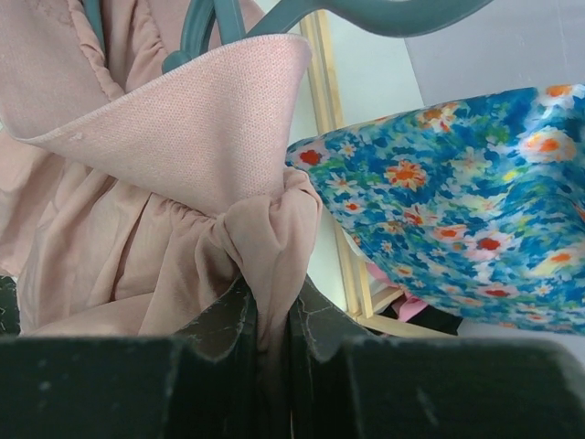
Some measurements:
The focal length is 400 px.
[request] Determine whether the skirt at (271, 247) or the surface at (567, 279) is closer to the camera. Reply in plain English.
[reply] Weighing the skirt at (271, 247) against the surface at (567, 279) for camera distance, the nearer is the skirt at (271, 247).
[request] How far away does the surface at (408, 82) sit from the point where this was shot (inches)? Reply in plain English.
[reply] The surface at (408, 82) has a depth from the camera of 28.5 inches.
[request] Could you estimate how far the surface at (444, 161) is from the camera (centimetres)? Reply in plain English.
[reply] In camera coordinates, the surface at (444, 161) has a depth of 33.2 centimetres.
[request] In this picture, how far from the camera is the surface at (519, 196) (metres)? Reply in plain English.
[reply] Looking through the camera, the surface at (519, 196) is about 0.328 metres away.
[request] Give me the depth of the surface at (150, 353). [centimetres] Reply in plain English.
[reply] The camera is separated from the surface at (150, 353) by 3.3 centimetres.
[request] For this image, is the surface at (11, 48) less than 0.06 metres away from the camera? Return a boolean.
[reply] false
